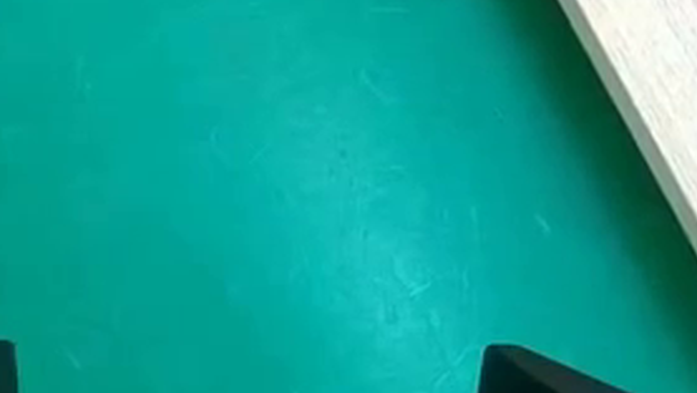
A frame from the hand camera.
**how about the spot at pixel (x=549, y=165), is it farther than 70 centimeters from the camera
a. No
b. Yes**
a. No

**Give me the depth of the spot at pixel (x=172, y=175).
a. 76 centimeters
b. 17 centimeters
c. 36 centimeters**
c. 36 centimeters

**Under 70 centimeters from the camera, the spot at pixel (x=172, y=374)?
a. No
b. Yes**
b. Yes

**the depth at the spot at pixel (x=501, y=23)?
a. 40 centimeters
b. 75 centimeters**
a. 40 centimeters

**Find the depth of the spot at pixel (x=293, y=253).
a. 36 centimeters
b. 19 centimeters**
a. 36 centimeters

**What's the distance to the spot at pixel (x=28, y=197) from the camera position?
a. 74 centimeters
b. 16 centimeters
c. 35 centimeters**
c. 35 centimeters

